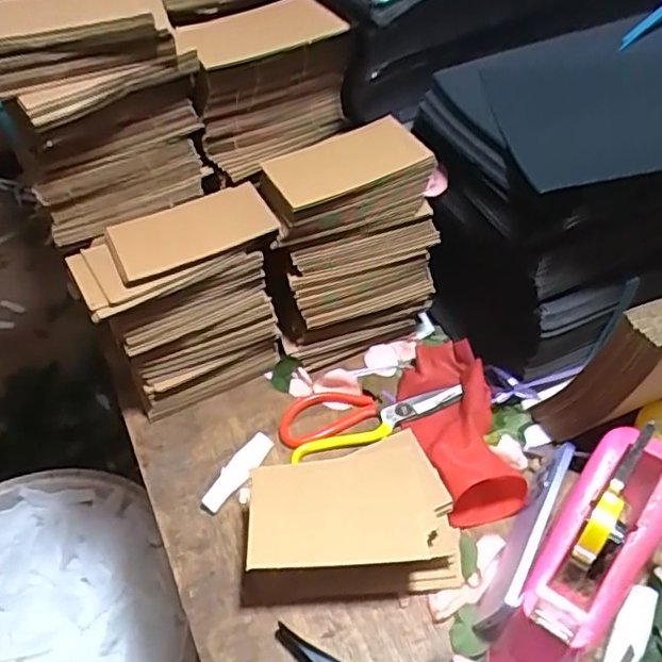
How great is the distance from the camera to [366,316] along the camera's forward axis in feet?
2.187

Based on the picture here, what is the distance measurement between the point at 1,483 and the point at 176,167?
2.703 ft

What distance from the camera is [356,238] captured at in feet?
1.969

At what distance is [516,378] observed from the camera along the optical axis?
0.623 metres

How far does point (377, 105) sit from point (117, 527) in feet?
2.672

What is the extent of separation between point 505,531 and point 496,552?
0.028 meters

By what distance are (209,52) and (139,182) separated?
0.129m

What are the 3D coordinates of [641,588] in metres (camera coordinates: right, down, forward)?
(0.247, 0.205, 0.514)

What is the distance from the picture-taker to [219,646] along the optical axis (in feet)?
1.733

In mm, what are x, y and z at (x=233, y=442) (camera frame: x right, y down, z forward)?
(-98, 111, 646)

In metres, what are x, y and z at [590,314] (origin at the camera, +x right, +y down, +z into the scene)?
(0.232, -0.015, 0.579)

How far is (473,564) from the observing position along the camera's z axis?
0.549 m

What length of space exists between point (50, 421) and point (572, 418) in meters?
1.408

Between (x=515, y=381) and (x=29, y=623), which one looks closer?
(x=515, y=381)

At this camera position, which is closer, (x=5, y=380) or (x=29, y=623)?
(x=29, y=623)

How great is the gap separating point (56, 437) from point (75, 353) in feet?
0.837

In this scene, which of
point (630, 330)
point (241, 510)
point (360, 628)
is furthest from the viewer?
point (241, 510)

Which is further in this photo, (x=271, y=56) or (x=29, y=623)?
(x=29, y=623)

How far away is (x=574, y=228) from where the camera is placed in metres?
0.493

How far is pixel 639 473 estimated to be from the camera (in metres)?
0.513

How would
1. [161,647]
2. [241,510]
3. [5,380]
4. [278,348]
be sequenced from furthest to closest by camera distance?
[5,380] → [161,647] → [278,348] → [241,510]

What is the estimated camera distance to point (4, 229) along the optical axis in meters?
2.235

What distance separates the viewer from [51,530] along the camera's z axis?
3.544 ft
